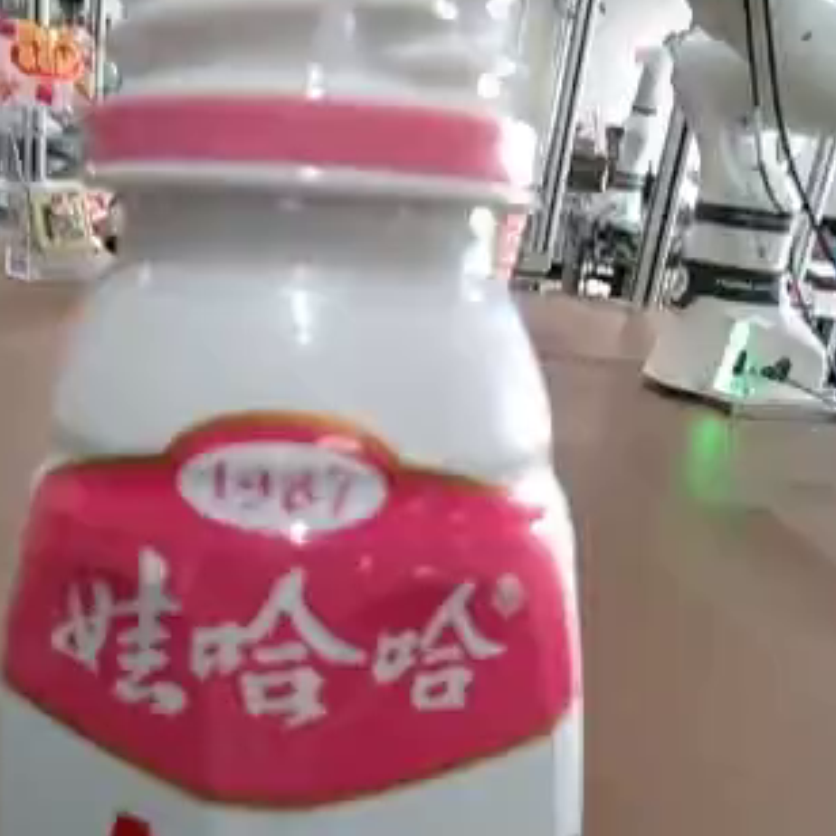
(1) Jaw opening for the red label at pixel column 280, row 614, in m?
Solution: Approximately 0.029 m
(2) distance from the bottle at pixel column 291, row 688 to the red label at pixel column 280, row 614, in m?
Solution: Approximately 0.006 m
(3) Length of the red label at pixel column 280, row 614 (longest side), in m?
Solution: Approximately 0.046 m
